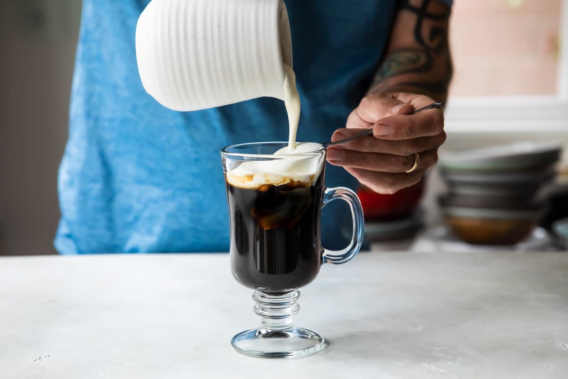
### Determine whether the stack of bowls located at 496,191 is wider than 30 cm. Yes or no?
No.

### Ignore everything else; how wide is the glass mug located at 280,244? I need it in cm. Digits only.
8.8

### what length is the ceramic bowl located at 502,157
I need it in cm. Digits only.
15.8

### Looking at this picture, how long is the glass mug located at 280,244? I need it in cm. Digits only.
14.6

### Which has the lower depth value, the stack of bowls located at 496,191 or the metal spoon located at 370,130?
metal spoon

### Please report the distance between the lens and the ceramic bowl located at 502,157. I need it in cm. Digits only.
116.3

